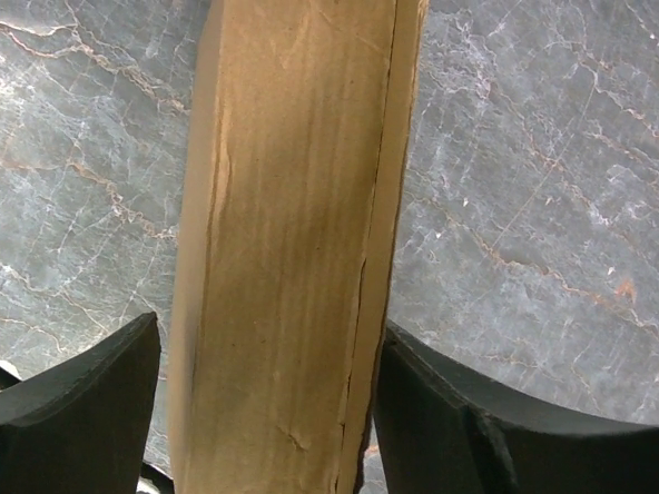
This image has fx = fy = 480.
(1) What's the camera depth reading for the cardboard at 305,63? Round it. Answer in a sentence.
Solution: The cardboard at 305,63 sits about 13 centimeters away.
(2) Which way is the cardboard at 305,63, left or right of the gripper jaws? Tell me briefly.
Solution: My answer: right.
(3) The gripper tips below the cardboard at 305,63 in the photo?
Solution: Yes.
